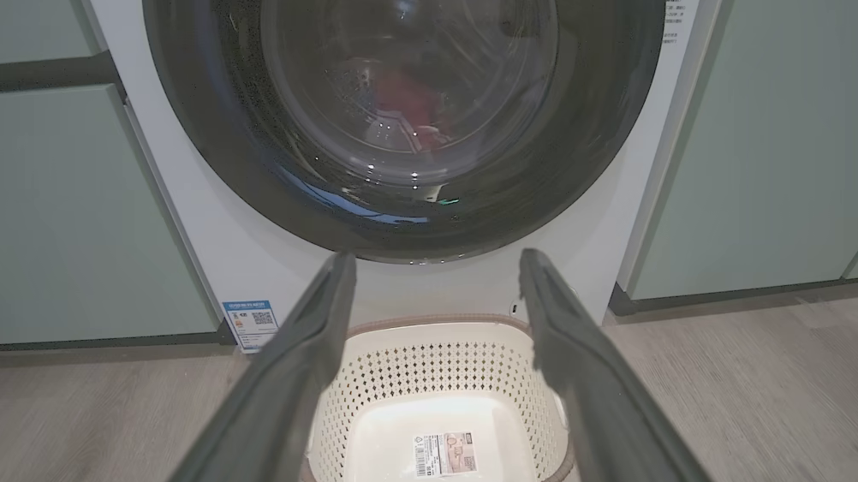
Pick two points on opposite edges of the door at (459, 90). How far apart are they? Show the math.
Actual span ≈ 48.3 cm
Edge pixels: (164, 90), (649, 90)
Span in the image = 649 - 164 = 485 px
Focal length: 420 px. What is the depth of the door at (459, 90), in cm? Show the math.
Distance from the camera = focal length * actual span / span in the image = 420 * 48.3 / 485 = 41.8 cm
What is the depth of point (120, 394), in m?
0.680
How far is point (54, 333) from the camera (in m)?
0.624
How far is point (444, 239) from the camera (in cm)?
52.7
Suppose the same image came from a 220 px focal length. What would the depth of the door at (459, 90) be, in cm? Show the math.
Distance from the camera = focal length * actual span / span in the image = 220 * 48.3 / 485 = 21.9 cm
